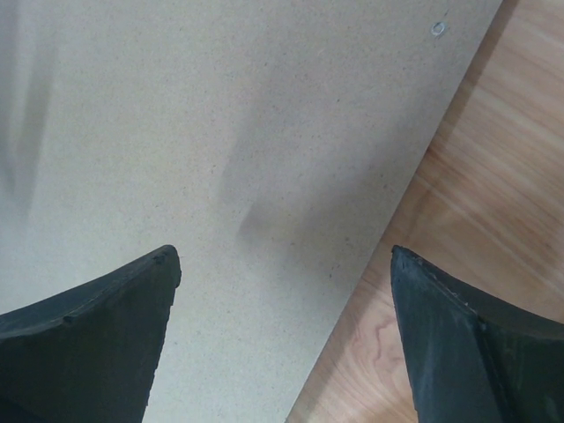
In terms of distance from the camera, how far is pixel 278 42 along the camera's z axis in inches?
6.31

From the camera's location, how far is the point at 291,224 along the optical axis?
0.178m

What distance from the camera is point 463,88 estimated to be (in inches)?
5.10

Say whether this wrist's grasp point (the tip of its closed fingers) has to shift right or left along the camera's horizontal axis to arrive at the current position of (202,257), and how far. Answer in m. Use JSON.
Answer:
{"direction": "left", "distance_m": 0.044}

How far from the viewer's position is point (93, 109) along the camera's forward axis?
0.760 ft

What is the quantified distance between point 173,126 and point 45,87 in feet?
0.383

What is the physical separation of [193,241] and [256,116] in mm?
81

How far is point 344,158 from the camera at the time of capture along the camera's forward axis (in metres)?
0.158

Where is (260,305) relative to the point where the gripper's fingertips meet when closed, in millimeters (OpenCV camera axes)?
(-11, 32, 51)

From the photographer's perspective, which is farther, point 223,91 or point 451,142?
point 223,91

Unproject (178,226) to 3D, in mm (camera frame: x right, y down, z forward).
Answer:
(-59, 9, 217)

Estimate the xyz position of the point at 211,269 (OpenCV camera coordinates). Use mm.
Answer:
(-39, 32, 212)

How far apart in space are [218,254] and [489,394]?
0.515ft

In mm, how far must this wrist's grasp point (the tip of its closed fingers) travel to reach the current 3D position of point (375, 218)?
43

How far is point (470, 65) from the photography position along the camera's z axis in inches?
4.99

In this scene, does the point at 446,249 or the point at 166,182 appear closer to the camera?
the point at 446,249

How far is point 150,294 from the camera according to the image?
0.123 metres

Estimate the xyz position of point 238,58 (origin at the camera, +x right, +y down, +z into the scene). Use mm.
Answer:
(-20, -70, 172)

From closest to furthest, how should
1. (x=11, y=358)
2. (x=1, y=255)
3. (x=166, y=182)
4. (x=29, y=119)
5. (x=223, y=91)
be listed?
1. (x=11, y=358)
2. (x=223, y=91)
3. (x=166, y=182)
4. (x=29, y=119)
5. (x=1, y=255)

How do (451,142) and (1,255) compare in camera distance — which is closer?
(451,142)

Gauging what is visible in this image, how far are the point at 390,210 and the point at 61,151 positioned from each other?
0.734 feet

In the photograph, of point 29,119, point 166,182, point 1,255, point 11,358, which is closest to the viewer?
point 11,358

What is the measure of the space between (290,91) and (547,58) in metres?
0.094

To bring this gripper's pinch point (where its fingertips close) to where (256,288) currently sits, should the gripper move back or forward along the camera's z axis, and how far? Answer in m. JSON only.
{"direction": "forward", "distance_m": 0.049}

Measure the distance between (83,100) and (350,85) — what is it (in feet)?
0.567

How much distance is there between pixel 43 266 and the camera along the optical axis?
310 mm

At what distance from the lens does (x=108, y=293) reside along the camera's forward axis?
0.323 ft
